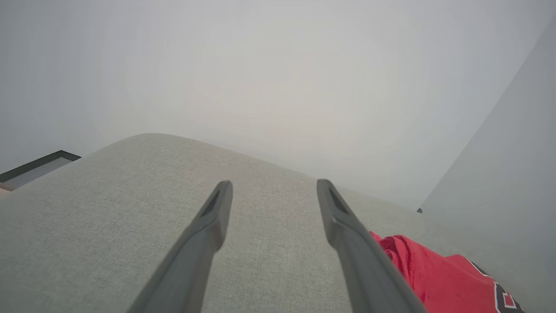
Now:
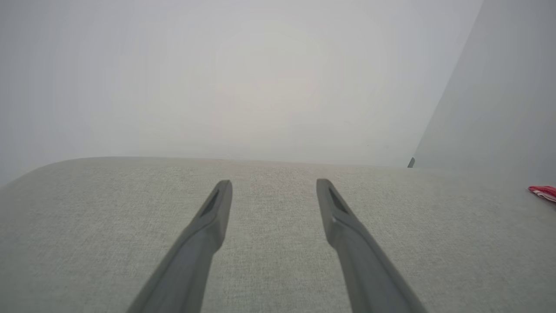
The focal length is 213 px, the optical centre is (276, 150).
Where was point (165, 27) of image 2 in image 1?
[257, 61]
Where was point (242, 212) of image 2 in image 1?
[292, 196]
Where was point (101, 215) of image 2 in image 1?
[207, 173]
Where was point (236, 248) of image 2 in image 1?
[289, 212]
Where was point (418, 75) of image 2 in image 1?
[437, 140]
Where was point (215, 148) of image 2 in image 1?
[261, 155]
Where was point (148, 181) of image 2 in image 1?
[232, 162]
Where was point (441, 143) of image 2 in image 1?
[447, 200]
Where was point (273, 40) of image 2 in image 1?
[329, 87]
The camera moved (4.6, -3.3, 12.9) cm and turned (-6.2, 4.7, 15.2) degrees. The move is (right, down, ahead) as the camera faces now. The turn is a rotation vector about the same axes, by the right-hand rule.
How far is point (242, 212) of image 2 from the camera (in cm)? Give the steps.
In image 1: (292, 196)
Lens distortion: small
Corrected for the turn = (292, 196) rotated by (6.2, -4.7, -15.2) degrees = (283, 169)
Shift in y = 169 − 212 = -43 px
Pixels from centre = 169 − 150 = 19 px
Depth = (focal length × move down − pixels from centre × move ahead) / shift = (213 × (-3.3) − 19 × 12.9) / (-43) = (-702.9 − 245.1) / (-43) = -948 / (-43) = 22.0 cm
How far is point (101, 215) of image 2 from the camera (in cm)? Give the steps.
In image 1: (207, 173)
Lens distortion: too large to triangulate
Depth by eye ≈ 20.8 cm
